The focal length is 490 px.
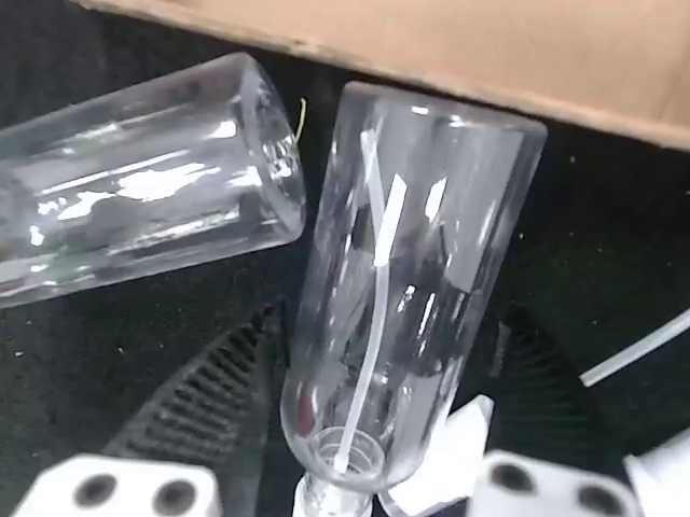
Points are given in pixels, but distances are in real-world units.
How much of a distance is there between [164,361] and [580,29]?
14.5cm

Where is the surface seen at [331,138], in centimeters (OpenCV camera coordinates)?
(-0.2, -2.9, 12.7)

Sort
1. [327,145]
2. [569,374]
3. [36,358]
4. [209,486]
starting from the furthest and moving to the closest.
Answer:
[36,358], [327,145], [569,374], [209,486]

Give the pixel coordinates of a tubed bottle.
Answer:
(411,269)

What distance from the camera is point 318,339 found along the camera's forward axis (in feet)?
0.349

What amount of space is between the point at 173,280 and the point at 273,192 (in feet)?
0.205

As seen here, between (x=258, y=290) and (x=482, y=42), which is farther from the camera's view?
(x=258, y=290)

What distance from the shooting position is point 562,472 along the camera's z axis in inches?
3.03

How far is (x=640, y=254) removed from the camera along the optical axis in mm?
127

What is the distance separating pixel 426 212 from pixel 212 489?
0.058 meters

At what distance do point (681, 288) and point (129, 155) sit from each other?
0.451ft

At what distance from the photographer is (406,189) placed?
0.089 metres

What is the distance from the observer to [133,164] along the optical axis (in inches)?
3.87

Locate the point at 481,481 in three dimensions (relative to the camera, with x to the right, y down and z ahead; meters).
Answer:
(0.022, 0.035, 0.075)

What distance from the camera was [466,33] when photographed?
0.115 m

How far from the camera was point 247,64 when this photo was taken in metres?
0.100

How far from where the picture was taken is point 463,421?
135 millimetres

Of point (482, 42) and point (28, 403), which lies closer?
point (482, 42)
